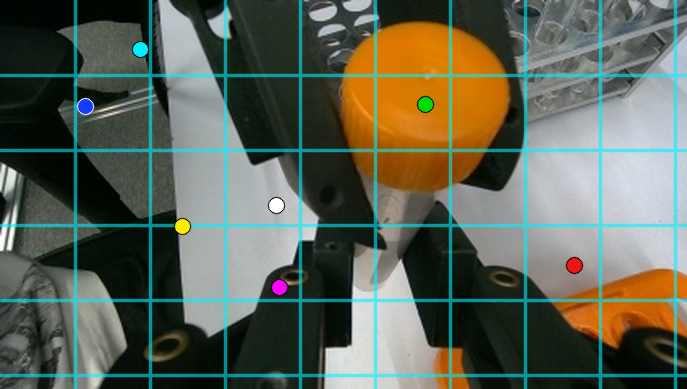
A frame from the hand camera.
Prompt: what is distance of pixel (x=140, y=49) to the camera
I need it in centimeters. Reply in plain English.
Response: Close to 133.1 cm.

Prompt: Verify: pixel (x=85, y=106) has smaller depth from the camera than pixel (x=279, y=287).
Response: No

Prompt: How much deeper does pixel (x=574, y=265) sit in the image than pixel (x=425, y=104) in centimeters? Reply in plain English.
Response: 17.0 cm.

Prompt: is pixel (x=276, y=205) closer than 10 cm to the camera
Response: No

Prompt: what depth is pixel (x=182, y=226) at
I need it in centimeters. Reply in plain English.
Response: It's roughly 25.5 cm from the lens.

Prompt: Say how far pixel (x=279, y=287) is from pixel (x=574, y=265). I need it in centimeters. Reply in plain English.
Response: Approximately 21.6 cm.

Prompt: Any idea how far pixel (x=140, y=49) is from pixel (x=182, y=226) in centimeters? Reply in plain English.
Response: It comes to 138.5 cm.

